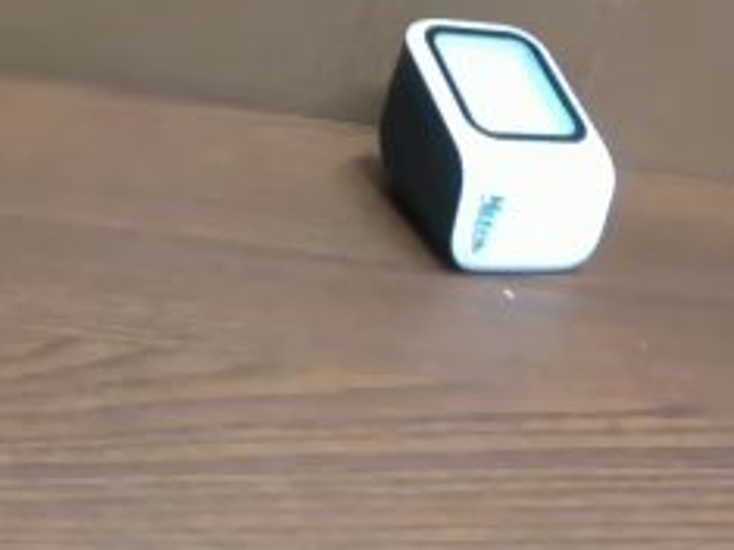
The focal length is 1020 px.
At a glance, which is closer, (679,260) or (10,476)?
(10,476)

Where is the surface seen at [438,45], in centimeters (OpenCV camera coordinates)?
(3.5, -12.0, 53.7)

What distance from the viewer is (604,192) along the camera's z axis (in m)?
0.529

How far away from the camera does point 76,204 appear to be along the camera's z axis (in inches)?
18.72

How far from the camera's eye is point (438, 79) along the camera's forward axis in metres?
0.519

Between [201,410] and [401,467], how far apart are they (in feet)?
0.249

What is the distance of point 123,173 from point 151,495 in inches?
8.88

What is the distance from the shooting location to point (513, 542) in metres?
0.365

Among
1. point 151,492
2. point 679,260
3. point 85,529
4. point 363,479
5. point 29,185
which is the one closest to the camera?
point 85,529

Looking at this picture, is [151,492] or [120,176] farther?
[120,176]

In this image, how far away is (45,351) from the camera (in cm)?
37.7

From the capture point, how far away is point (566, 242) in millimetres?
533

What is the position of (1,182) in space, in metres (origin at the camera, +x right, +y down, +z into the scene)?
(-0.178, -0.045, 0.474)

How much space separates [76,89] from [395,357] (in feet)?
0.903

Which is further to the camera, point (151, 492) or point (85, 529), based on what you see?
point (151, 492)

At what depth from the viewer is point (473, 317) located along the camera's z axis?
486mm

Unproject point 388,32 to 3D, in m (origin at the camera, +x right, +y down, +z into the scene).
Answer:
(0.011, -0.149, 0.628)

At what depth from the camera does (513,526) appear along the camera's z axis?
1.223 ft

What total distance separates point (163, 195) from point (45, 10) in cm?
16.6

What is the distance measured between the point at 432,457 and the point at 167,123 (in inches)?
11.02

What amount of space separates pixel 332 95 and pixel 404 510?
1.129 ft

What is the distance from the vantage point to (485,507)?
0.376 m

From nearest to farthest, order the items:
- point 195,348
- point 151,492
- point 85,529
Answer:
1. point 85,529
2. point 151,492
3. point 195,348
